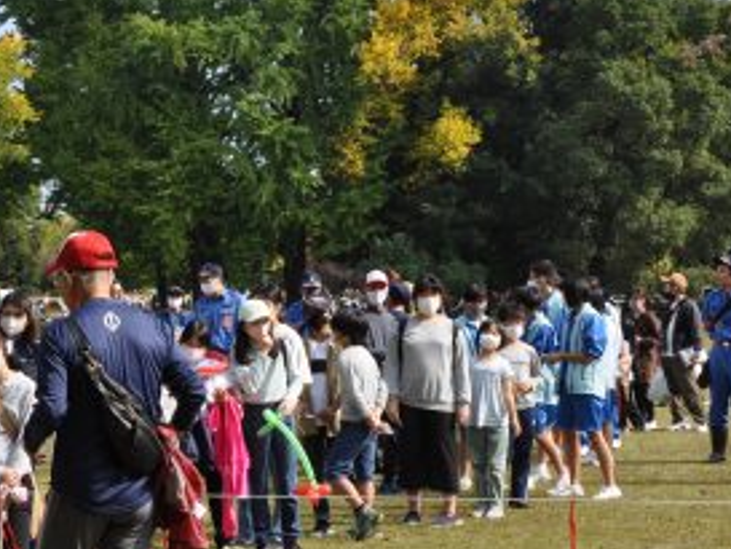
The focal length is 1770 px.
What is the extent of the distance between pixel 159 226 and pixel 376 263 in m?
7.34

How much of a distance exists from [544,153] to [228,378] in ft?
138

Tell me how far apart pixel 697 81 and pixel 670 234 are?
15.6 ft

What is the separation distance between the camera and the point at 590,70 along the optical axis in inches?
2153

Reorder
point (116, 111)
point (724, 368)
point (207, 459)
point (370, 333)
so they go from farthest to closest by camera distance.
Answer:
1. point (116, 111)
2. point (724, 368)
3. point (370, 333)
4. point (207, 459)

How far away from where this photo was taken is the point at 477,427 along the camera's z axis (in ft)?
47.4

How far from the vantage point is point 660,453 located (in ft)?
67.2

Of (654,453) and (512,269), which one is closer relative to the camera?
(654,453)

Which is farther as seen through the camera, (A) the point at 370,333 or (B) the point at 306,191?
(B) the point at 306,191

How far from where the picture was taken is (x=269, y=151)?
4965 centimetres

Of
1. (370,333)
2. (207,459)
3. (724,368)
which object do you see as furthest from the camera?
(724,368)

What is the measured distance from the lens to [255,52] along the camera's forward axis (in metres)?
49.1

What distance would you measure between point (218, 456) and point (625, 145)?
43182 mm

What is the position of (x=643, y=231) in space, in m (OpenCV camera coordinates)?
(8.37, -1.30, 54.31)

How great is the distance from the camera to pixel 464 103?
181 feet

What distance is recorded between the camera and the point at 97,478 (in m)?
7.10

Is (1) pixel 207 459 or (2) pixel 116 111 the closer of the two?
(1) pixel 207 459

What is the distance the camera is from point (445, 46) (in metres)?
54.8

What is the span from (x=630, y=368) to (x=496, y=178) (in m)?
32.6

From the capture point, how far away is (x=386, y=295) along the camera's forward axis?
16.9 meters

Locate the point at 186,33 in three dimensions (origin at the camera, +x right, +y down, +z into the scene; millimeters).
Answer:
(-4901, -6603, 48107)

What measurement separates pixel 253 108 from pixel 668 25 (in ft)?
48.0

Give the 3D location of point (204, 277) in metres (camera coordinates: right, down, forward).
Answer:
(-1.56, 0.03, 17.15)
